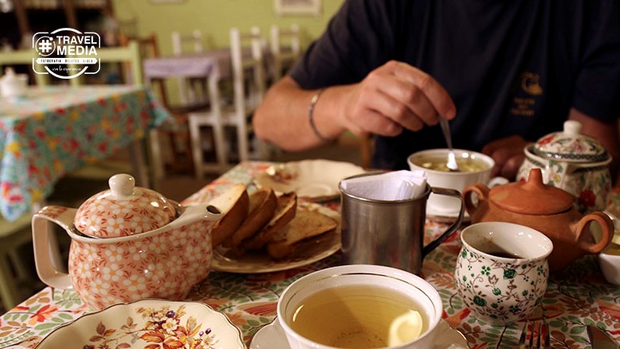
> The teapot lid at x=123, y=210 from the white cup with broth at x=452, y=179, distance?
Around 40.9 centimetres
> The plate of toasted bread at x=270, y=230 from the metal mug at x=389, y=229, distance?
Around 14.6 centimetres
> The point at x=477, y=86 from the ceramic teacup with green floral pattern at x=502, y=270, distance?
Around 63.8 centimetres
> The point at x=367, y=209 from the point at x=525, y=265, distance?
Around 15.5 centimetres
> The plate of toasted bread at x=270, y=230 vs the teapot lid at x=123, y=210: how much deeper into the scene is the first?
Around 10.9 centimetres
> what depth is the white cup with broth at x=452, y=179 at
Around 77.8 centimetres
> please estimate depth for the point at x=525, y=265
Around 55.1 centimetres
> distance camera the metal mug
Around 61.1 centimetres
